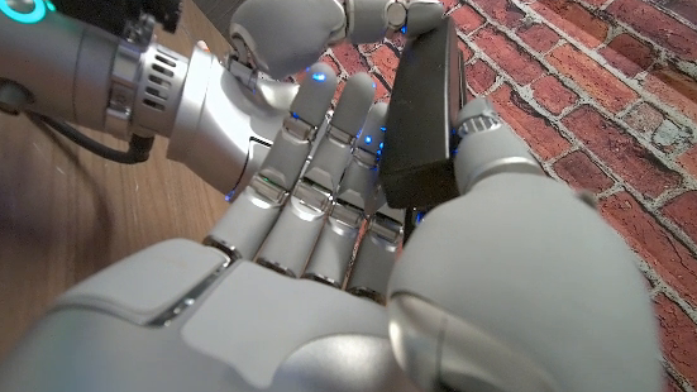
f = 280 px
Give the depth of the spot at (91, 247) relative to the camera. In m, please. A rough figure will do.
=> 0.18 m.
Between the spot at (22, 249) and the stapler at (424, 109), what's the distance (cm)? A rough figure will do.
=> 21 cm.
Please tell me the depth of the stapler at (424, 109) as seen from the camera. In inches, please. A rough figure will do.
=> 5 in.
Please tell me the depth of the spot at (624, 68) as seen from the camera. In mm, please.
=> 553 mm.
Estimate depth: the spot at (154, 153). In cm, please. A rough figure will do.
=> 28 cm.
